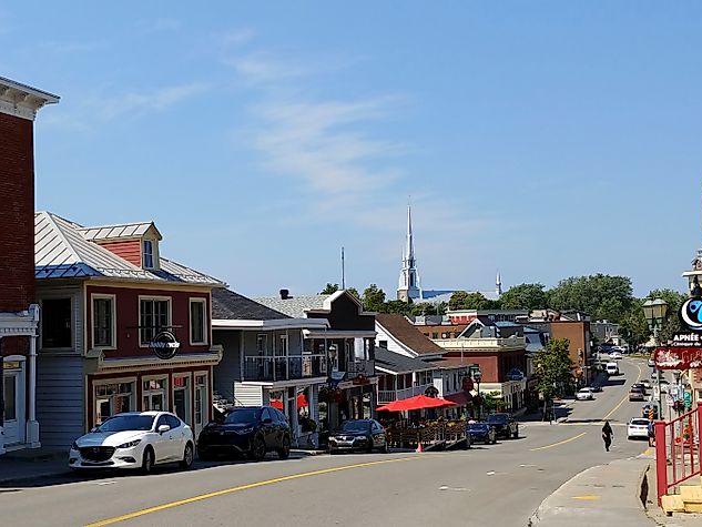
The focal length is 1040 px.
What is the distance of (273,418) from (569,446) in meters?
24.0

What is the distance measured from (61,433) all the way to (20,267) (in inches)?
241

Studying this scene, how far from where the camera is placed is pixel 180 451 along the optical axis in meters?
25.2

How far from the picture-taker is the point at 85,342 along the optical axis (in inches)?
1274

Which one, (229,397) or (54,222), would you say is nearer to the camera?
(54,222)

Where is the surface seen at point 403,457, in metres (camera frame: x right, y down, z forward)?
(1.60, 5.96, 32.00)

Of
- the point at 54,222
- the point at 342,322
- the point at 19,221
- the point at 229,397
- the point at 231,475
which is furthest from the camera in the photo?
the point at 342,322

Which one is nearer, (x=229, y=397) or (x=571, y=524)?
(x=571, y=524)

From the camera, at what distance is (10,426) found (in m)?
29.0

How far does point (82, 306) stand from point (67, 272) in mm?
1159

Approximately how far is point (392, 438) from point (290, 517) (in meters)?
28.5

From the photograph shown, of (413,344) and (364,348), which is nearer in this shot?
(364,348)

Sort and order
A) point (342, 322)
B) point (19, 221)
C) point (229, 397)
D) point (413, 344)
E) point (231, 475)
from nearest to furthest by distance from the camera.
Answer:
point (231, 475) < point (19, 221) < point (229, 397) < point (342, 322) < point (413, 344)

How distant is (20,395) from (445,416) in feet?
162

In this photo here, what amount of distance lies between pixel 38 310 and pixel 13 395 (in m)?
2.47

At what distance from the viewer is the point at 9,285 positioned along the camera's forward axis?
28.6 metres

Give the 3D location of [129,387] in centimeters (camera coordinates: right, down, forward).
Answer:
(-739, 414, 3496)

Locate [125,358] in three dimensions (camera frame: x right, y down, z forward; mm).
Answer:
(-7338, 3110, 34207)

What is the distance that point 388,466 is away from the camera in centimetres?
2602

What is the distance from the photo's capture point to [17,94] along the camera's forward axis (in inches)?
1133

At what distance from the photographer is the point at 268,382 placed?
4564cm

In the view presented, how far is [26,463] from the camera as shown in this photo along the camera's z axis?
89.3 feet

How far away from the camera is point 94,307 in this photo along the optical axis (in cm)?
3304
